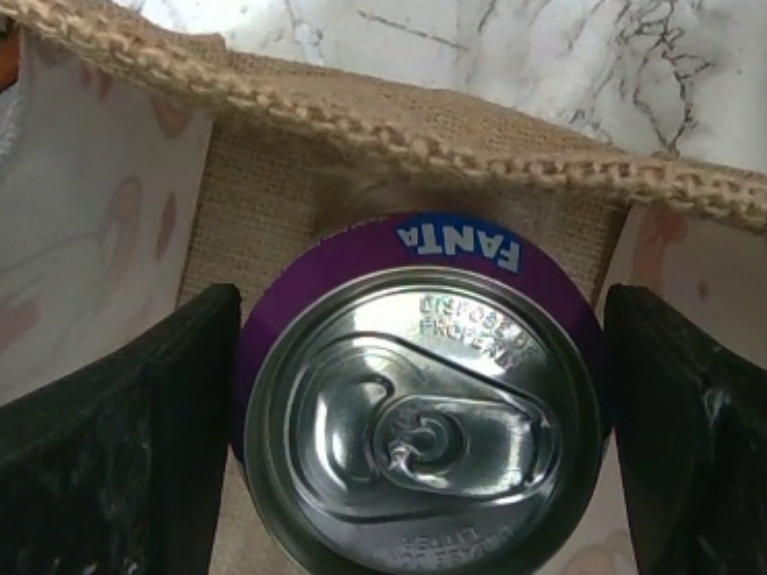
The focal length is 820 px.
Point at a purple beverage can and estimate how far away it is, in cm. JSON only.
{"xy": [422, 429], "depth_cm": 11.1}
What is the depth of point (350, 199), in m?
0.222
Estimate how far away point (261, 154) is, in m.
0.220
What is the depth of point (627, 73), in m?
0.236
